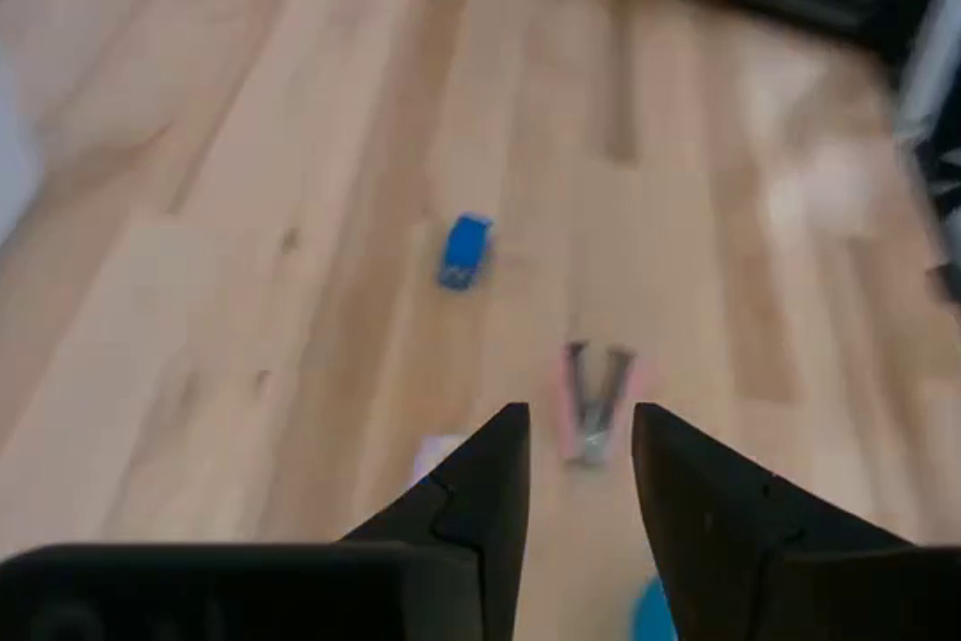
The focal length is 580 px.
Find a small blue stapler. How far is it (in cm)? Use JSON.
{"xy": [463, 250], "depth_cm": 28.3}
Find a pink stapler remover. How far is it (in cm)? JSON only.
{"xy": [595, 430], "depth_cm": 26.5}
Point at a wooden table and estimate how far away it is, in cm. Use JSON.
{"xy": [280, 267], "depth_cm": 27.7}
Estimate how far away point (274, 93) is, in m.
0.328
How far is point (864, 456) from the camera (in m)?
0.309
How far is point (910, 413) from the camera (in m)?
0.332
